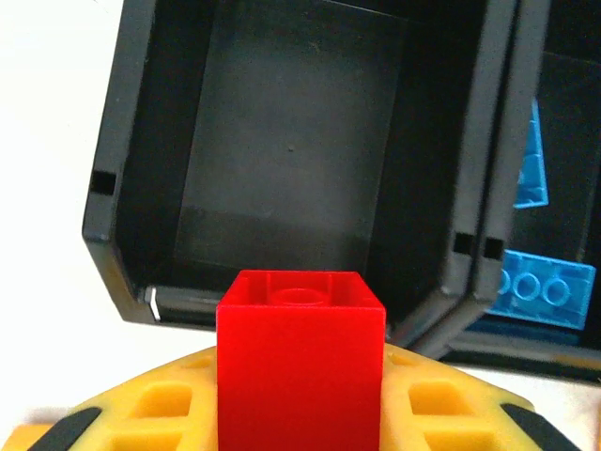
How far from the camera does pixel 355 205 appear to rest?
19.2cm

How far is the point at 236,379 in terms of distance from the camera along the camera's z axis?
0.224ft

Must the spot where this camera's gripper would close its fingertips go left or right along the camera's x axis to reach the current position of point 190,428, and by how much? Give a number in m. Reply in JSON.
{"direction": "left", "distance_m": 0.017}

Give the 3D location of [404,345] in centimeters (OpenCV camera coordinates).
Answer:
(4.5, 4.9, 15.0)

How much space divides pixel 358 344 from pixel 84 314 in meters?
0.167

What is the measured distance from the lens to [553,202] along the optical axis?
0.662 feet

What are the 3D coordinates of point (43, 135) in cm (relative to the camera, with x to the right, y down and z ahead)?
(-12.4, -4.5, 18.0)

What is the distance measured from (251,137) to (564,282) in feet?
0.560

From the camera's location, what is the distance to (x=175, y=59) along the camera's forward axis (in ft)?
0.447

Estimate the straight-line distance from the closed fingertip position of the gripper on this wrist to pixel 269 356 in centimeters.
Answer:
2.8

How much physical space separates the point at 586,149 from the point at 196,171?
0.212m

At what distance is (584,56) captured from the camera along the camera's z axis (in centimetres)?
19.8

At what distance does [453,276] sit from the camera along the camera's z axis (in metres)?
0.119

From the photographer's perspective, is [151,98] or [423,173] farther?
[423,173]

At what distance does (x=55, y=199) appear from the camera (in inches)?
7.15

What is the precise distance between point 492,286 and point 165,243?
13.2cm

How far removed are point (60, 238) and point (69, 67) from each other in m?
0.085

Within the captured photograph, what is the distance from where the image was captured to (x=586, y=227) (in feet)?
0.666

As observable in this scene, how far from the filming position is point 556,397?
208 mm

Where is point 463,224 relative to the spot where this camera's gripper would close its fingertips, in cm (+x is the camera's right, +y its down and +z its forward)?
(5.4, -3.6, 2.6)

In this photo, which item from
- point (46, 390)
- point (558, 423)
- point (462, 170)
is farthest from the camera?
point (558, 423)

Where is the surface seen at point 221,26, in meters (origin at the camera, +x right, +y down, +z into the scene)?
(-0.037, -0.100, 0.183)

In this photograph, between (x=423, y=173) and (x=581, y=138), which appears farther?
(x=581, y=138)

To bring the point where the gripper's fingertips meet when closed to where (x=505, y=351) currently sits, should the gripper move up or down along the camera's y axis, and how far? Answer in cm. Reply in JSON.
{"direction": "down", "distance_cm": 2.0}

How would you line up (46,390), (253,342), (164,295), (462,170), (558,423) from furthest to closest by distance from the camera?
1. (558,423)
2. (46,390)
3. (164,295)
4. (462,170)
5. (253,342)

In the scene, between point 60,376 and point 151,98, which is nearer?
point 151,98
